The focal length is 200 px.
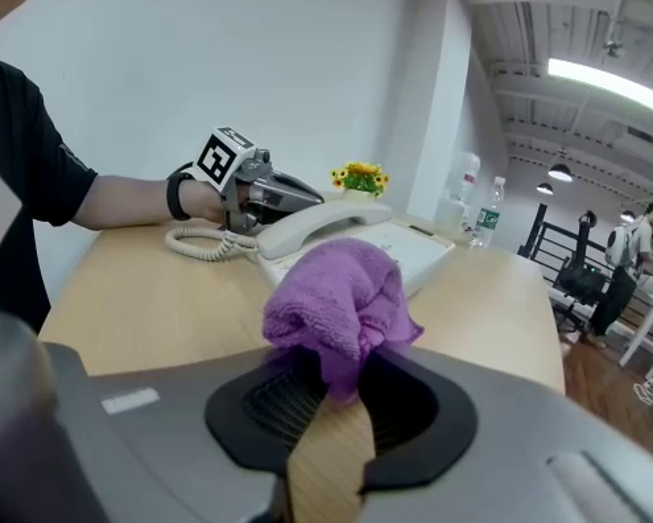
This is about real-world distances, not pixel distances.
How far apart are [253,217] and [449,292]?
0.321 meters

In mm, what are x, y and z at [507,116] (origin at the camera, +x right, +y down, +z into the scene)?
(3773, -3013, 2547)

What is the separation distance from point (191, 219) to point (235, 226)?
115 mm

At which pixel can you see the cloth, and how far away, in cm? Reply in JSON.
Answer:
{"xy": [338, 300], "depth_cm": 8.4}

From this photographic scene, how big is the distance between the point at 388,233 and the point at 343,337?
0.677 feet

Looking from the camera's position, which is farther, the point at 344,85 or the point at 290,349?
the point at 344,85

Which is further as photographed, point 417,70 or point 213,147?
point 417,70

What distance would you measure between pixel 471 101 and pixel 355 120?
2.219m

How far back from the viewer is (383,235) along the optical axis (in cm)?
25.4

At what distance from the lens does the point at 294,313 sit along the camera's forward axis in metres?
0.084

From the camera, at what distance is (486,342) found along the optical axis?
0.168 meters

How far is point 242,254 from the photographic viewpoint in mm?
269

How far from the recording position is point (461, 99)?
1063mm

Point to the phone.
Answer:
(358, 235)

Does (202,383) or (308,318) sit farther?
(308,318)

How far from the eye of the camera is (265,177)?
278mm

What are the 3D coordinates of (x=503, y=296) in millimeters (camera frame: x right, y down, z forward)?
(294, 66, 260)

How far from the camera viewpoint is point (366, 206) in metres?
0.265

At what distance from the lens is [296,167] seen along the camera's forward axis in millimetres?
938
